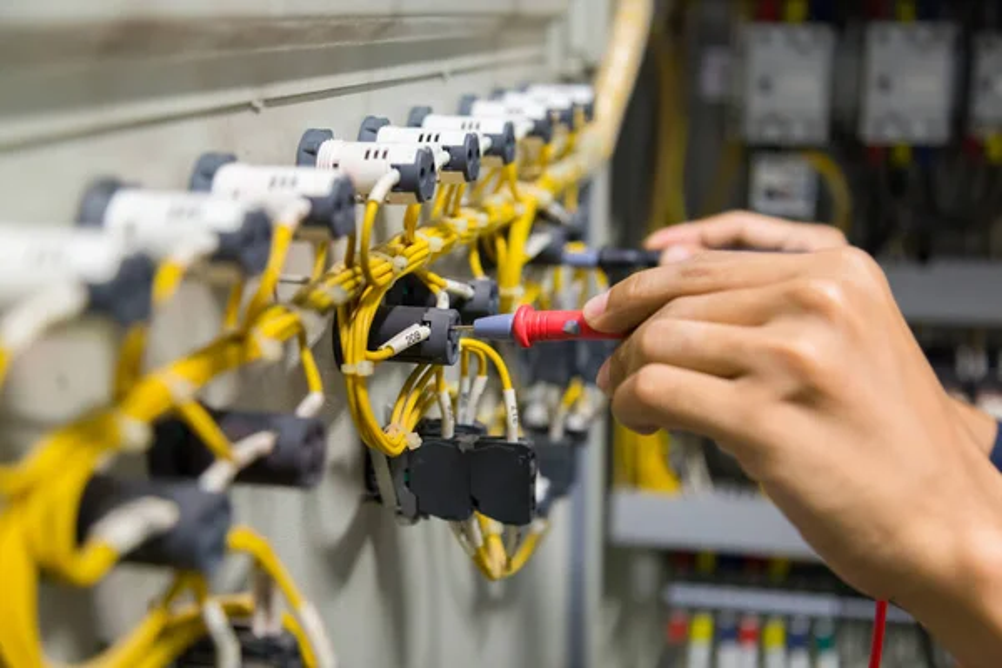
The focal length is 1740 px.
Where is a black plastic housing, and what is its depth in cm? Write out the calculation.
Location: (236, 426)
Endpoints: (151, 448), (326, 450)
Apparent size = sqrt((326 - 151)^2 + (450 - 448)^2) = 175 px
Actual size: about 5.5 cm
Depth = focal length * actual size / apparent size = 1740 * 5.5 / 175 = 54.7 cm
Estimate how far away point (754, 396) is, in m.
0.584
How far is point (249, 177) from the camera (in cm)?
57.8
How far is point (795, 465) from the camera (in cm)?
58.3
